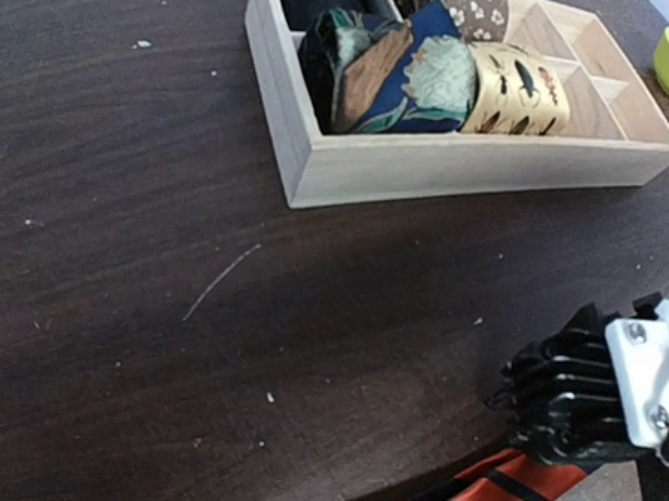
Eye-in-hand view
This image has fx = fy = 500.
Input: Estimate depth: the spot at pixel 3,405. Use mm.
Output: 184 millimetres
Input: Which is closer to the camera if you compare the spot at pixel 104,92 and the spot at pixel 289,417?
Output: The spot at pixel 289,417
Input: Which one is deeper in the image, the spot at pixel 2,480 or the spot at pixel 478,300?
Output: The spot at pixel 478,300
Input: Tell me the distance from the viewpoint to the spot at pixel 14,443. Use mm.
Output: 179 millimetres
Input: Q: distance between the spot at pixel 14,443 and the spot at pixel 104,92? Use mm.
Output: 201 millimetres
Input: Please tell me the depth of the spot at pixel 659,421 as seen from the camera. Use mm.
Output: 115 millimetres
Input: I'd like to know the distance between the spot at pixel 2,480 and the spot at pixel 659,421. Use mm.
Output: 251 millimetres
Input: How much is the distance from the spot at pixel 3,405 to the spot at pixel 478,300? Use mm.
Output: 251 millimetres
